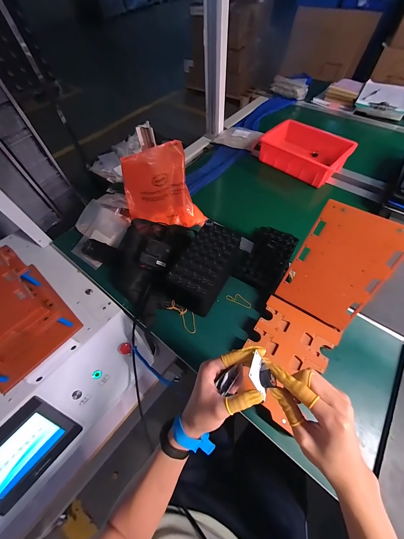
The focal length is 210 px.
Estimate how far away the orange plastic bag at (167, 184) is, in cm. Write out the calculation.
Opposite edges: (161, 144), (188, 228)
Physical span ~ 25.6 cm
Span in pixels = sqrt((188 - 161)**2 + (228 - 144)**2) = 88 px
Distance = focal length * physical span / span in pixels = 210 * 25.6 / 88 = 61.1 cm
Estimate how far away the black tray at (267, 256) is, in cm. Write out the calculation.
Opposite edges: (279, 230), (254, 287)
Physical span ~ 17.9 cm
Span in pixels = sqrt((279 - 254)**2 + (287 - 230)**2) = 62 px
Distance = focal length * physical span / span in pixels = 210 * 17.9 / 62 = 60.6 cm
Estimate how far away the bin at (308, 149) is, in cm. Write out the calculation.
Opposite edges: (260, 138), (342, 167)
Physical span ~ 32.8 cm
Span in pixels = sqrt((342 - 260)**2 + (167 - 138)**2) = 87 px
Distance = focal length * physical span / span in pixels = 210 * 32.8 / 87 = 79.2 cm
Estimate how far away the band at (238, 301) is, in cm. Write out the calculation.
Opposite edges: (225, 296), (251, 306)
Physical span ~ 7.5 cm
Span in pixels = sqrt((251 - 225)**2 + (306 - 296)**2) = 28 px
Distance = focal length * physical span / span in pixels = 210 * 7.5 / 28 = 56.2 cm
